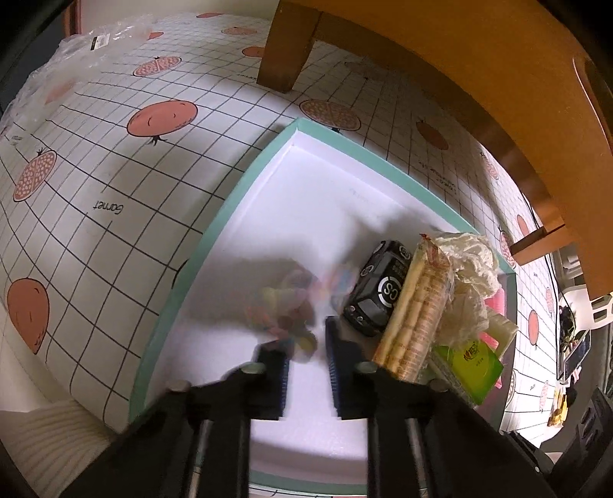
Input: How much distance separates the camera from the surface at (217, 233)?
(A) 0.12 meters
(B) 0.20 meters
Output: (A) 0.12 meters
Input: camera to the surface at (193, 97) distance pls
(A) 0.35 meters
(B) 0.18 meters
(C) 0.66 meters
(D) 1.26 meters
Output: (B) 0.18 meters
Input: Depth estimate for the surface at (504, 274), please.
(A) 0.10 meters
(B) 0.21 meters
Output: (B) 0.21 meters
Input: Going by depth from the camera, is the surface at (441, 114) the nearer one relative to the surface at (488, 349)?
(A) No
(B) Yes
Output: (A) No
Input: Compared with the surface at (172, 300), is the surface at (457, 367) closer to the camera?
(A) Yes
(B) No
Output: (B) No
